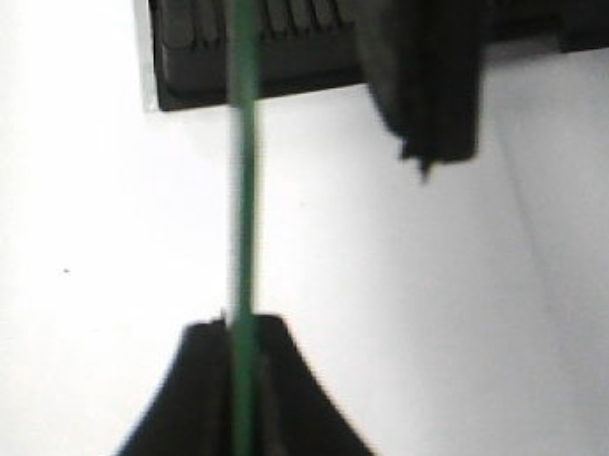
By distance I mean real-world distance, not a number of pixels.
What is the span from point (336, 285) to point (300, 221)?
3.0cm

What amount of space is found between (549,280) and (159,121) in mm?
170

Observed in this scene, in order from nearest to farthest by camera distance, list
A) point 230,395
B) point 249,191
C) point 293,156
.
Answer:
point 230,395
point 249,191
point 293,156

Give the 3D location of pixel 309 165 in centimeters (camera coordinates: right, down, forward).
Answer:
(0.2, -2.6, 36.5)

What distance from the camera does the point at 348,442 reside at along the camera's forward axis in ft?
0.280

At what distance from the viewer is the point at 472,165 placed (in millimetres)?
369

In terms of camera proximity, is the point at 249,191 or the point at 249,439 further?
the point at 249,191

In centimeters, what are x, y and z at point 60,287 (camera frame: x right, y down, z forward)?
(-9.7, 2.4, 34.3)

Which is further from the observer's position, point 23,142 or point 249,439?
point 23,142

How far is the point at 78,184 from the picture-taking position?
0.357m

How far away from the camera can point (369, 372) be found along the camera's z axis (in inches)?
13.38

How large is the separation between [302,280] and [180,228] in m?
0.053

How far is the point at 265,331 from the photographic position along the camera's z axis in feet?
0.355

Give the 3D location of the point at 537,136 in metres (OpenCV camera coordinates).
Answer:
(0.097, -0.039, 0.374)

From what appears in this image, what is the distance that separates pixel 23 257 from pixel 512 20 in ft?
0.733

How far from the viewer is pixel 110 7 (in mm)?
384

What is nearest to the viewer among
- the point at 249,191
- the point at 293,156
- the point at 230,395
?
the point at 230,395

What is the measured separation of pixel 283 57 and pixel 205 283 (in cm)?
9.8

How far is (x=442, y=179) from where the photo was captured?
366 mm

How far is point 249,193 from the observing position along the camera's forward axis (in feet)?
1.046

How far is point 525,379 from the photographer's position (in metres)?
0.342

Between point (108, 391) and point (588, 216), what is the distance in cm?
20.2
